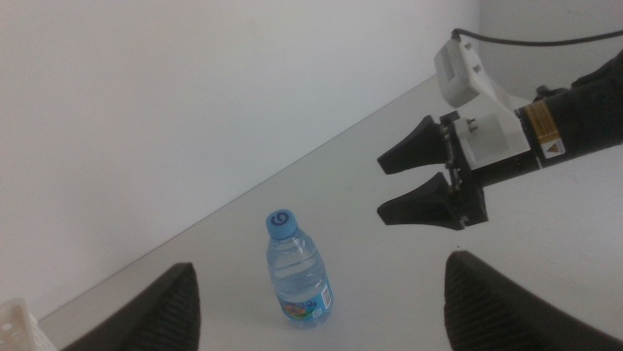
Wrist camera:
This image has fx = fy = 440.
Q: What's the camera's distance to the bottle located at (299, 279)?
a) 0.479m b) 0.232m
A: a)
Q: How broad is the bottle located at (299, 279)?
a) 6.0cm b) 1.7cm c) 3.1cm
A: a)
